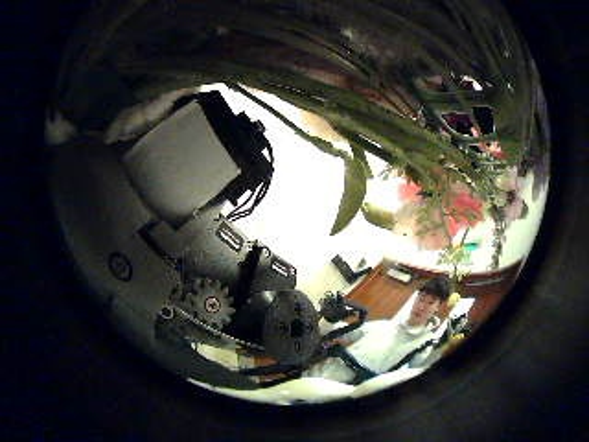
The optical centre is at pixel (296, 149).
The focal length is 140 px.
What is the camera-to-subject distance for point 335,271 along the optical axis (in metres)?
1.060

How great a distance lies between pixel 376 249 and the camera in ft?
4.035
